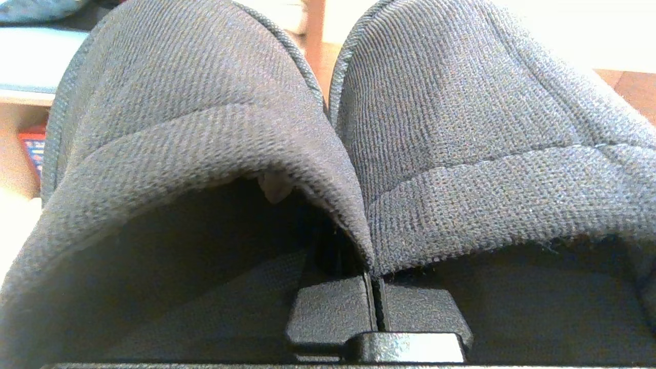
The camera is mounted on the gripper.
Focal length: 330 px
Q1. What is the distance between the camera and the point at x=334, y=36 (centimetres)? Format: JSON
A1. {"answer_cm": 67.1}

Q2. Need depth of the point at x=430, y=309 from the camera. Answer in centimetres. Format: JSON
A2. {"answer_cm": 7.8}

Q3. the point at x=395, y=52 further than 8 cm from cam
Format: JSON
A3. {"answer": true}

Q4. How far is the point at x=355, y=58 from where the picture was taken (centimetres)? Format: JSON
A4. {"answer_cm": 12.9}

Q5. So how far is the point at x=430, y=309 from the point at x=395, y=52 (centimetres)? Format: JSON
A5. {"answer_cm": 8.9}

